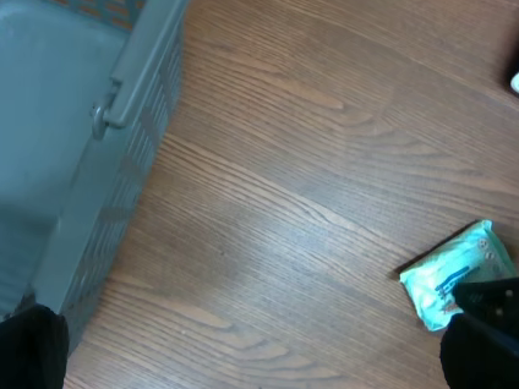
does the gripper need to shift left to line up with the small teal packet
Write 1 for yes and 0 for no. 0
Give the along-axis distance from the fingertip plane to the small teal packet. Give it in meters. Roughly is fine. ~0.29 m
